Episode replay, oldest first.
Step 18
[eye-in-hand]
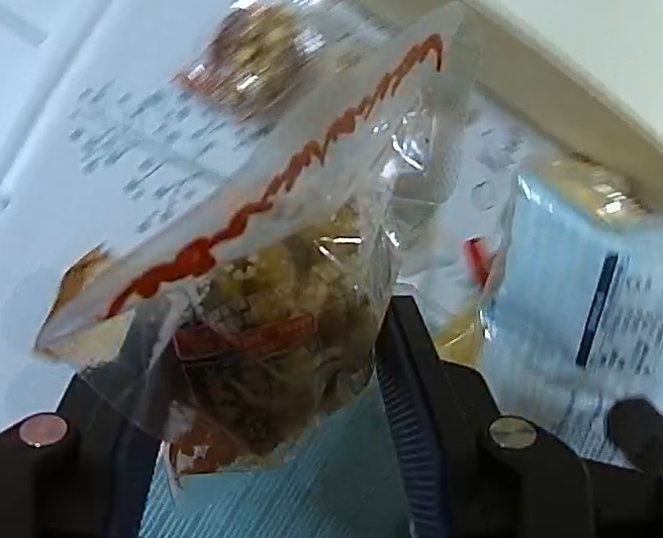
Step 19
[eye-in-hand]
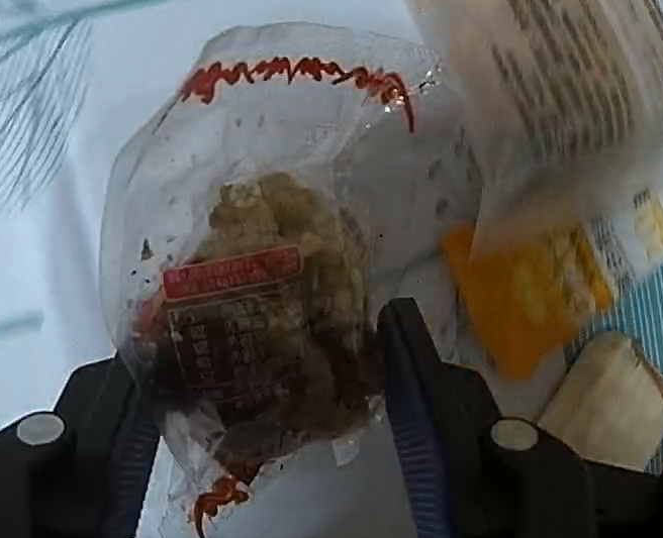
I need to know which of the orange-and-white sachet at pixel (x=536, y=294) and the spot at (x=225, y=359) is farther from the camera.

the orange-and-white sachet at pixel (x=536, y=294)

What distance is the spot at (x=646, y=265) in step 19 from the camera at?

0.205 m

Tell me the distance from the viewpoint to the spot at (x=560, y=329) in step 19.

0.191 m

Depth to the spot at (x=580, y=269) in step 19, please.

0.193 m

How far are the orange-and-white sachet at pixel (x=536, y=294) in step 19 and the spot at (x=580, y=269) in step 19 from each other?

0.019 m

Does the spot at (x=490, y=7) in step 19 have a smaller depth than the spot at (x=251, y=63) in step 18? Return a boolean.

true

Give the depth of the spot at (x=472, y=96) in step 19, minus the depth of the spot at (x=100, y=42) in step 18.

-0.118 m

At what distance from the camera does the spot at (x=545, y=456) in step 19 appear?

0.076 m

